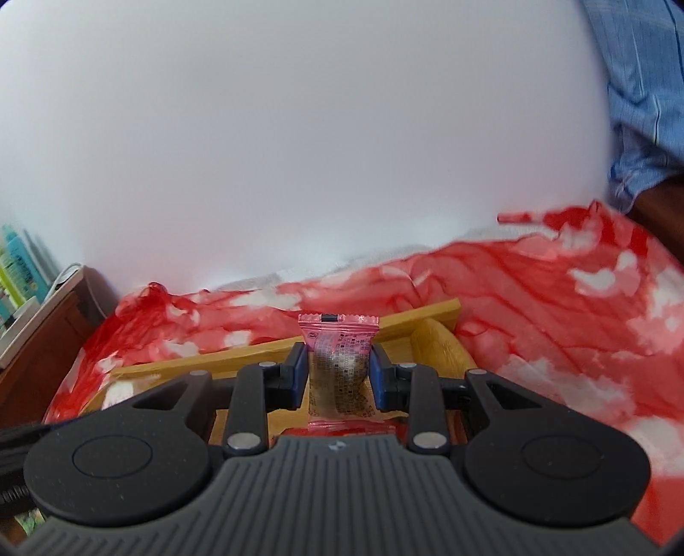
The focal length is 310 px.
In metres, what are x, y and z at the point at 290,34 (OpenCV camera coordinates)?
(-0.057, -0.282, 0.300)

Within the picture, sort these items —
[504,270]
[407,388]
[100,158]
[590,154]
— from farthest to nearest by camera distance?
[100,158]
[590,154]
[504,270]
[407,388]

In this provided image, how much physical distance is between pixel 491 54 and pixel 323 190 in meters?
0.284

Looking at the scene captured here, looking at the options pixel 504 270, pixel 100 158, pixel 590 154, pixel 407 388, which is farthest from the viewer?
pixel 100 158

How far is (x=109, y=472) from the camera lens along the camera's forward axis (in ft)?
0.125

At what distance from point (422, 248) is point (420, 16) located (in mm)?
306

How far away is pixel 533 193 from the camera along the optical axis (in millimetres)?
372

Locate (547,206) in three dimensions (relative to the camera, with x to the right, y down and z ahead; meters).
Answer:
(0.298, -0.093, 0.378)

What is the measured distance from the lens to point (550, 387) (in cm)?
15.4

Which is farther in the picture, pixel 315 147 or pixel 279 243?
pixel 279 243

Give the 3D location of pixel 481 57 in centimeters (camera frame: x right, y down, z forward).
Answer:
(17.1, -25.5, 28.9)

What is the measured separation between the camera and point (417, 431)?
61 millimetres

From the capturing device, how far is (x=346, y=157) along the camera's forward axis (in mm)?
384

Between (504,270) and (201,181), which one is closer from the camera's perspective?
(504,270)

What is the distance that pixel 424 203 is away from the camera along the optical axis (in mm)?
405

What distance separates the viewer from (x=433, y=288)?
0.976 ft

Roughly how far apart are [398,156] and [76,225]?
24.26 inches

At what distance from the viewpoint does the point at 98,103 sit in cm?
34.8

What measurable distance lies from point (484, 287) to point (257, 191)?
312 millimetres

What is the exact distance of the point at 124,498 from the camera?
0.034 metres

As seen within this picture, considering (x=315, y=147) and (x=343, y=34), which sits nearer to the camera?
(x=343, y=34)

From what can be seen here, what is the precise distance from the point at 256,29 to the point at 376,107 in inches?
7.17

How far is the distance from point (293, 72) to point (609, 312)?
414 mm
